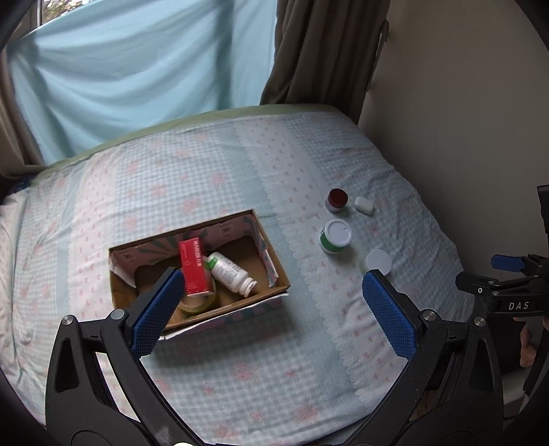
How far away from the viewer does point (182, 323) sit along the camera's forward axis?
0.276 metres

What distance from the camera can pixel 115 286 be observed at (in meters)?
0.293

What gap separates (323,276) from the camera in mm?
455

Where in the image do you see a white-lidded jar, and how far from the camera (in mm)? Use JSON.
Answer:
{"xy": [376, 262], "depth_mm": 441}

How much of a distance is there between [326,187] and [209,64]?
29.34 inches

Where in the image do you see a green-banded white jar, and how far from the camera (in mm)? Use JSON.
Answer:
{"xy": [335, 236], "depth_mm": 456}

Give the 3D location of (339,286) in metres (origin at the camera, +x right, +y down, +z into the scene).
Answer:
(0.146, 0.174, 0.441)

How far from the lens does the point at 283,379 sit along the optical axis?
1.022 feet

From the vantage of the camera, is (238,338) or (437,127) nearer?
(238,338)

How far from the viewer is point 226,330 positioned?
0.361 meters

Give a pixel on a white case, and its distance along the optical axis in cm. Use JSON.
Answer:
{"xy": [363, 204], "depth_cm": 55.5}

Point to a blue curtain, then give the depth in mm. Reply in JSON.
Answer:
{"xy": [137, 69], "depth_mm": 603}

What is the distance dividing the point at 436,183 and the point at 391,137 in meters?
0.301

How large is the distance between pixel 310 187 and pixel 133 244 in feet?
1.518

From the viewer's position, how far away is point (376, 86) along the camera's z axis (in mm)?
794

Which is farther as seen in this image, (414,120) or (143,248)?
(414,120)

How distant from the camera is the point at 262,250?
0.417 m

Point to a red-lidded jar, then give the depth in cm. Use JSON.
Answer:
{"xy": [337, 200], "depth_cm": 53.0}

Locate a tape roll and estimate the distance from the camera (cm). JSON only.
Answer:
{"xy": [199, 303], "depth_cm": 35.2}

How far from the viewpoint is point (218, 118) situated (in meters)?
0.716

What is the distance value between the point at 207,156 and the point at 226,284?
0.394 meters

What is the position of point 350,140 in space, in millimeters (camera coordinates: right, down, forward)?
(286, -261, 738)

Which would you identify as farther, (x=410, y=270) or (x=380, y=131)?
(x=380, y=131)
